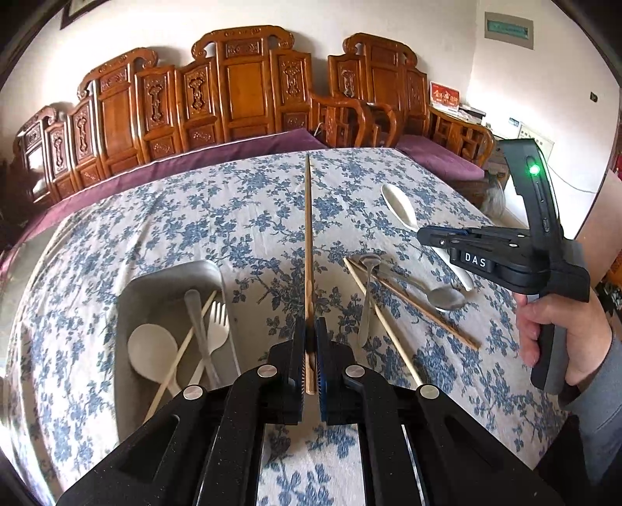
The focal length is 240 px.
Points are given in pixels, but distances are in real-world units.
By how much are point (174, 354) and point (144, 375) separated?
1.59 inches

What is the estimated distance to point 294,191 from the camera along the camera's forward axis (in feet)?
1.449

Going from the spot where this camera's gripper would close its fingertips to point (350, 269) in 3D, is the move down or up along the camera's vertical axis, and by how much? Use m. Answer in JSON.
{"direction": "up", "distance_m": 0.029}

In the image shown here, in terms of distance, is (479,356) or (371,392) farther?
(479,356)

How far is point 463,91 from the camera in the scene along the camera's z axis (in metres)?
1.227

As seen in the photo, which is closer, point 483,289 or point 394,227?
point 483,289

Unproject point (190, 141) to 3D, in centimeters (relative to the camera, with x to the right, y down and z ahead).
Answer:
(-59.9, -61.2, 96.8)

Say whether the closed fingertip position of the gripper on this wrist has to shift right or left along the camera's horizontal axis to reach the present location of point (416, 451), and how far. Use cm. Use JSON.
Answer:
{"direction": "right", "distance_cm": 3.0}

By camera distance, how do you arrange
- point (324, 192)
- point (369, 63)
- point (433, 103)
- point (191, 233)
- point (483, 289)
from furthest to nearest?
point (433, 103) → point (369, 63) → point (324, 192) → point (191, 233) → point (483, 289)

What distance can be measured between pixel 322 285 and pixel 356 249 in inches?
3.23

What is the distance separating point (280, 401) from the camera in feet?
0.218

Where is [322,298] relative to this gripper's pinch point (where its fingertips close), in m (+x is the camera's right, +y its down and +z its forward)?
(0.014, 0.004, 0.143)

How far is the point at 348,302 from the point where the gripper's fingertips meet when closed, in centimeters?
14.7

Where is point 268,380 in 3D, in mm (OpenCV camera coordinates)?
(-14, 38, 71)

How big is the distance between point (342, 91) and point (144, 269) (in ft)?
4.254

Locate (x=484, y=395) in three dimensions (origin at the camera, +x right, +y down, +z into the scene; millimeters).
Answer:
(191, 143, 180)

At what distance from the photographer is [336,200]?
42.4 cm

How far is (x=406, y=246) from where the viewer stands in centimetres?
34.1

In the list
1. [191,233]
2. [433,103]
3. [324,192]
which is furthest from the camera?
[433,103]

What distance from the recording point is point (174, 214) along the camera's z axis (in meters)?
0.389

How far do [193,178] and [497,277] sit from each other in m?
0.587

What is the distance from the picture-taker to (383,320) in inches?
9.85

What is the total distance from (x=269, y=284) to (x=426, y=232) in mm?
188

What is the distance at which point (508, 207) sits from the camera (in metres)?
1.315

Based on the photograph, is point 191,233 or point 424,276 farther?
point 191,233

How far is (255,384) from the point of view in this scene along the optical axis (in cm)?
6.8

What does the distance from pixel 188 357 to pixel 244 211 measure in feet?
0.870
